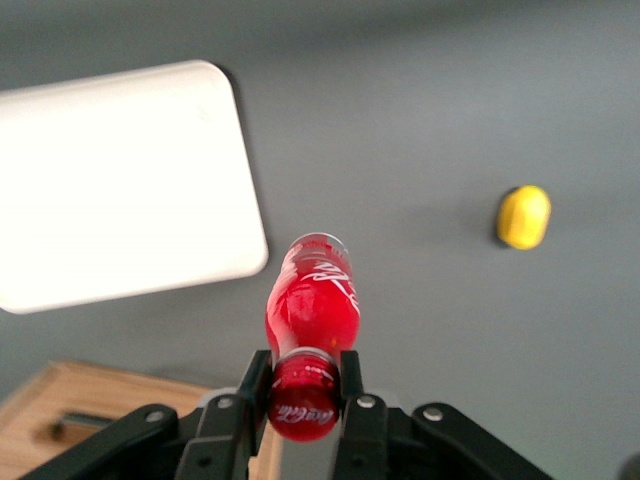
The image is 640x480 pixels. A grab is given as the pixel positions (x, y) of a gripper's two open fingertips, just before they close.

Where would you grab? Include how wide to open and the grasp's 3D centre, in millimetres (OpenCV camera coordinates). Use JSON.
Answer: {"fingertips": [[489, 212], [549, 214]], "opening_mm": 81, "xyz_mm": [251, -35, 494]}

